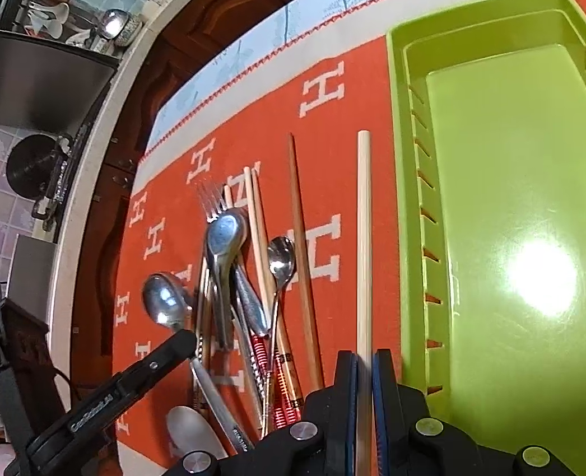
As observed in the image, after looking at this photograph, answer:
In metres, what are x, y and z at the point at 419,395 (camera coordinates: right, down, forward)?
(0.035, 0.045, 0.086)

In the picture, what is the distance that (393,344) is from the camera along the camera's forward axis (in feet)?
0.570

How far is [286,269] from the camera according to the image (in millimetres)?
237

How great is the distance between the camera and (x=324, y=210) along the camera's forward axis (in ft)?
0.771

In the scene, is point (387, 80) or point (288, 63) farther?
point (288, 63)

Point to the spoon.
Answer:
[166, 299]

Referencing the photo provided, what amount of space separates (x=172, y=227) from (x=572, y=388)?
39.8cm

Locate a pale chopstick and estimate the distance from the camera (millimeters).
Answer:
(363, 242), 134 millimeters

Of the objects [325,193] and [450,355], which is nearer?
[450,355]

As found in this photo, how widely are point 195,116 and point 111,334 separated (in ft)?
1.300

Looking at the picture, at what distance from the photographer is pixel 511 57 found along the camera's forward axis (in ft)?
0.551

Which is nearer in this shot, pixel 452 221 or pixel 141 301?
pixel 452 221

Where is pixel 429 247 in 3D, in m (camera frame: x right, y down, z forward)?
(0.063, 0.004, 0.152)

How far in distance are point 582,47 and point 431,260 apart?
15.6 cm

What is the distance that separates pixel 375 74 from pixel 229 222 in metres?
0.167

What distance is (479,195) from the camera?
0.534 feet

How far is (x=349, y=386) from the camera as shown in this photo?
0.093 m

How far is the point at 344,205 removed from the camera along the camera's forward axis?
225mm

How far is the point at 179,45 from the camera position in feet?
2.601
